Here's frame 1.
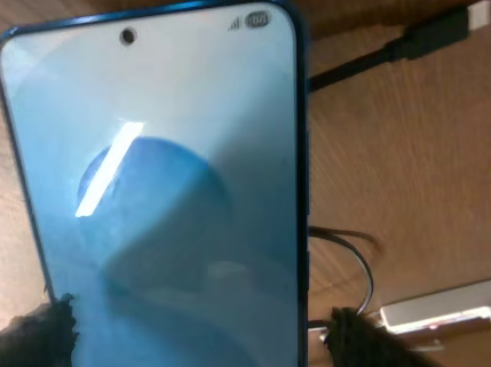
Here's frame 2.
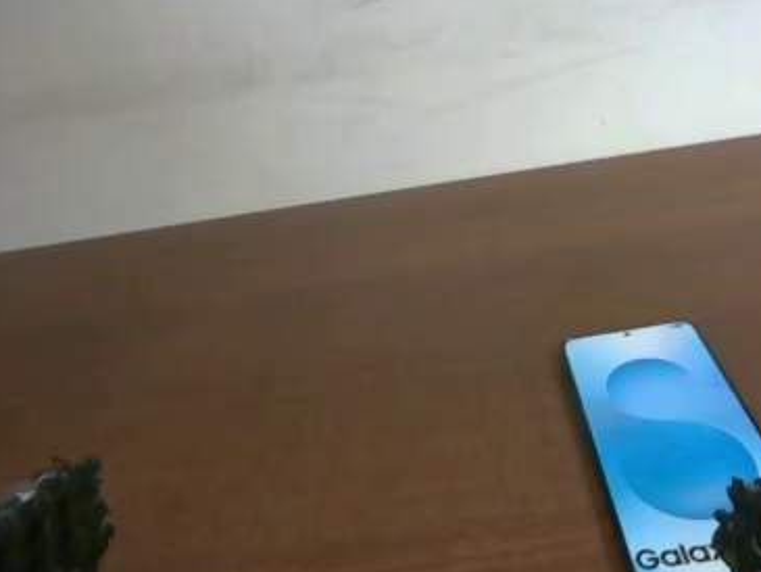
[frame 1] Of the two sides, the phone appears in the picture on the left.
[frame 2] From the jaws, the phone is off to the right as seen in the photo.
